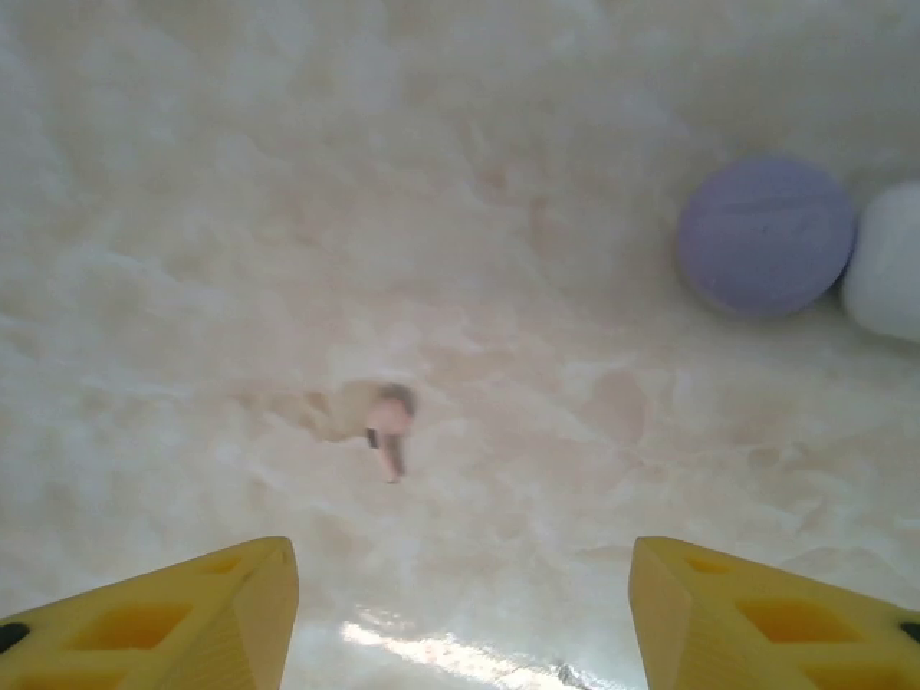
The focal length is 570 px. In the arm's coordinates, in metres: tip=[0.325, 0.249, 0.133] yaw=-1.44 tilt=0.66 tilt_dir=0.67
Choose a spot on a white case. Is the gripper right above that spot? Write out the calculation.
White case: at (886, 263)
Going straight down, the gripper lands at: (581, 482)
Offset right in the image ≈ 0.091 m
Offset up in the image ≈ 0.066 m
Image right, in the arm's axes = (cos(yaw), sin(yaw)) = (cos(-1.44), sin(-1.44)) = (0.130, -0.991)
Image up, in the arm's axes = (-sin(yaw), cos(yaw)) = (0.991, 0.130)
Move = offset right * image right + offset up * image up = 0.091 * (0.130, -0.991) + 0.066 * (0.991, 0.130) = (0.077, -0.082) m
Goal = tip + move = (0.325, 0.249) + (0.077, -0.082) = (0.402, 0.167) m
Distance to move = sqrt(0.077^2 + (-0.082)^2) = 0.112 m
Lined up (within 0.02 m)? 0.112 >= 0.02, so no
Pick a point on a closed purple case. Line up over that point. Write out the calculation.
Closed purple case: at (766, 236)
Going straight down, the gripper lands at: (581, 482)
Offset right in the image ≈ 0.060 m
Offset up in the image ≈ 0.076 m
Image right, in the arm's axes = (cos(yaw), sin(yaw)) = (cos(-1.44), sin(-1.44)) = (0.130, -0.991)
Image up, in the arm's axes = (-sin(yaw), cos(yaw)) = (0.991, 0.130)
Move = offset right * image right + offset up * image up = 0.060 * (0.130, -0.991) + 0.076 * (0.991, 0.130) = (0.083, -0.050) m
Goal = tip + move = (0.325, 0.249) + (0.083, -0.050) = (0.408, 0.199) m
Distance to move = sqrt(0.083^2 + (-0.050)^2) = 0.097 m
Lined up before the move (within 0.02 m)? 0.097 >= 0.02, so no
